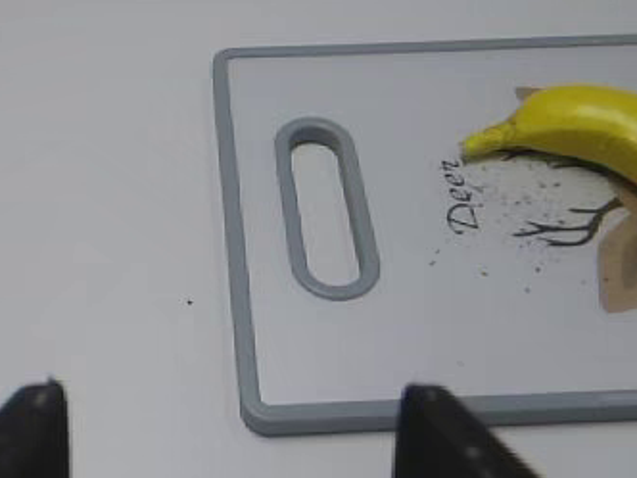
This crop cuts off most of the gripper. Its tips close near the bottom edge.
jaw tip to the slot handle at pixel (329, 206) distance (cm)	34.2
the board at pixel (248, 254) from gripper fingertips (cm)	31.6
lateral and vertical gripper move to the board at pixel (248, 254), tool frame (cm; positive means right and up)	(1.2, -10.1)
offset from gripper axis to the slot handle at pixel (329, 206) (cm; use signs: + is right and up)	(5.2, -8.8)
